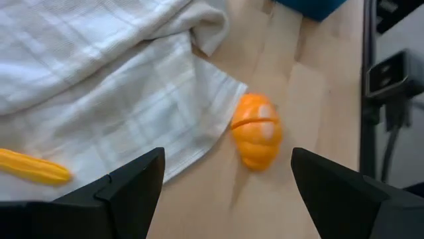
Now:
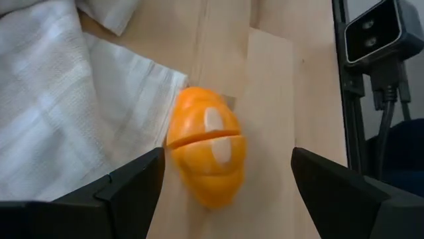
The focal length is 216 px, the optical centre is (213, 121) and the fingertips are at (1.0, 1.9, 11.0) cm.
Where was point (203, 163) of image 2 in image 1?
[254, 136]
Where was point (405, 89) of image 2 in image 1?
[406, 119]
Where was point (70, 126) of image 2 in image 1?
[182, 102]
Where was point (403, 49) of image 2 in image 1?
[408, 89]
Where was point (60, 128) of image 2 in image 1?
[176, 103]
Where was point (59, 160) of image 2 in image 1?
[172, 120]
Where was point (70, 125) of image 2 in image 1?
[182, 102]
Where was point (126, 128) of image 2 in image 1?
[207, 111]
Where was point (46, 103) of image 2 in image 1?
[170, 88]
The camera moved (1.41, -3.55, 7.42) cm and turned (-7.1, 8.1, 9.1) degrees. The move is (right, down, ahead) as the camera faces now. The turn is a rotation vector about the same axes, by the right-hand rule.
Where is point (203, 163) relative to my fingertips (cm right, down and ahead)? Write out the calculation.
Same point in image 1: (254, 136)
Lens distortion: small
Without the rotation = (254, 136) rotated by (7.1, -8.1, -9.1) degrees = (223, 105)
Disparity in y = 105 - 163 = -58 px
Pixels from centre = 105 - 121 = -16 px
Depth = (focal length * move down - pixels from centre * move ahead) / disparity = (216 * (-3.55) - (-16) * 7.42) / (-58) = (-766.8 - (-118.72)) / (-58) = -648.08 / (-58) = 11.2 cm
Right of the camera = (x - centre x) * depth / focal length = (203 - 213) * 11.2 / 216 = -0.5 cm
Down from the camera = (y - centre y) * depth / focal length = (163 - 121) * 11.2 / 216 = 2.2 cm
Offset = (right, down, depth) - fingertips = (-0.5, 2.2, 11.2) - (1.0, 1.9, 11.0) = (-1.5, 0.3, 0.2) cm
Is that point where the fingertips would close? yes
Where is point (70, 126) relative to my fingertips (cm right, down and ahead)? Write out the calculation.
Same point in image 1: (182, 102)
Lens distortion: small
Without the rotation = (182, 102) rotated by (7.1, -8.1, -9.1) degrees = (144, 82)
Disparity in x = 144 - 70 = 74 px
Pixels from centre = 144 - 213 = -69 px
Depth = (focal length * move right - pixels from centre * move ahead) / disparity = (216 * 1.41 - (-69) * 7.42) / 74 = (304.56 - (-511.98)) / 74 = 816.54 / 74 = 11.0 cm
Right of the camera = (x - centre x) * depth / focal length = (70 - 213) * 11.0 / 216 = -7.3 cm
Down from the camera = (y - centre y) * depth / focal length = (126 - 121) * 11.0 / 216 = 0.3 cm
Offset = (right, down, depth) - fingertips = (-7.3, 0.3, 11.0) - (1.0, 1.9, 11.0) = (-8.3, -1.6, 0.0) cm
Is that point where the fingertips would close? no
